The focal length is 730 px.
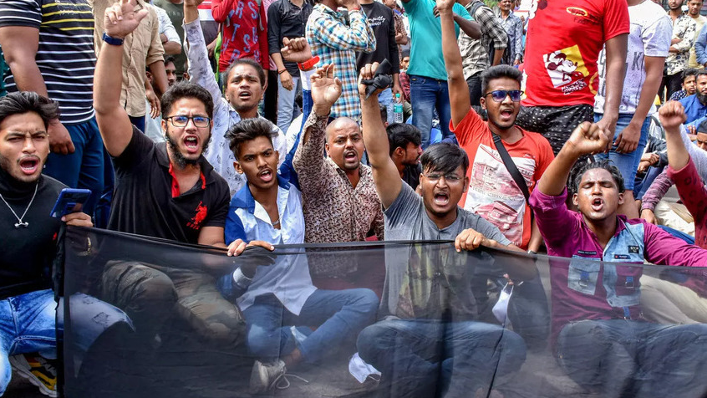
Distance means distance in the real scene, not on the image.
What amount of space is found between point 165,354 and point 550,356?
161cm

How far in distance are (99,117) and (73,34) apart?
1.00 m

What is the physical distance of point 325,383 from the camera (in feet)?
10.3

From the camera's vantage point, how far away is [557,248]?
342 cm

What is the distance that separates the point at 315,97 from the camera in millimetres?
3962

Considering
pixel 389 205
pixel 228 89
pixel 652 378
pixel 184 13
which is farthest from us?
pixel 184 13

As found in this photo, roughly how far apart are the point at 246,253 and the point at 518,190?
151cm

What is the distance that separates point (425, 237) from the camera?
138 inches

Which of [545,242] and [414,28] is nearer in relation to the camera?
[545,242]

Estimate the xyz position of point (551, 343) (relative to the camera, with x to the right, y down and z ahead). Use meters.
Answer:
(0.86, 0.62, 3.13)

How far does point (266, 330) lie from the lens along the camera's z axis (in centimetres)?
313

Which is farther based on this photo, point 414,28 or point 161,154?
point 414,28

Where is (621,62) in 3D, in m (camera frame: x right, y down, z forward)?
(1.52, -0.78, 4.04)

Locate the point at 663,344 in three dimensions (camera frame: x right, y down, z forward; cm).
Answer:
(131, 61, 304)

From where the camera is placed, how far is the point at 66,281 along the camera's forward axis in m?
3.12

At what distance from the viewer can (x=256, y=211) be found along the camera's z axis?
374 centimetres

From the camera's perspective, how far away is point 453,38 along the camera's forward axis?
151 inches

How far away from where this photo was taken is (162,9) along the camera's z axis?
6490 mm

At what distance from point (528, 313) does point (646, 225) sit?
3.08ft

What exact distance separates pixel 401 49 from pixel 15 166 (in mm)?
11135

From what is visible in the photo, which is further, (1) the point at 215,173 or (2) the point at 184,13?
(2) the point at 184,13

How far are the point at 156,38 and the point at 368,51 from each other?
170cm

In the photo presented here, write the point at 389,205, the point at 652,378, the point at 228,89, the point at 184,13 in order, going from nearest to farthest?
the point at 652,378 < the point at 389,205 < the point at 228,89 < the point at 184,13
